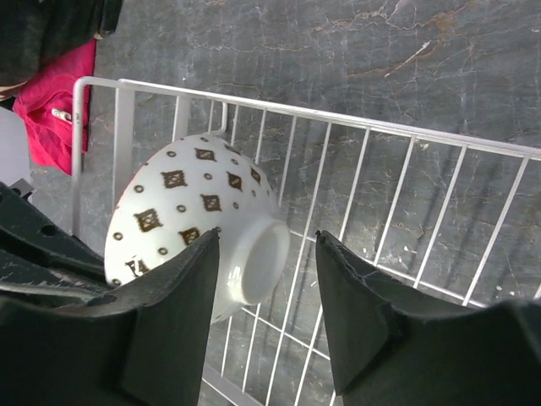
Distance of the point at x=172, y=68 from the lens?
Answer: It's 34.5 cm away.
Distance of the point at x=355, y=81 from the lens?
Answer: It's 24.2 cm away.
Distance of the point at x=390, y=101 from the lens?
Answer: It's 23.1 cm away.
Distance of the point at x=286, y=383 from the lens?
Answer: It's 32.9 cm away.
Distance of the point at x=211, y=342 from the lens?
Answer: It's 38.5 cm away.
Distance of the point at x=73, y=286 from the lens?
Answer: It's 15.7 cm away.
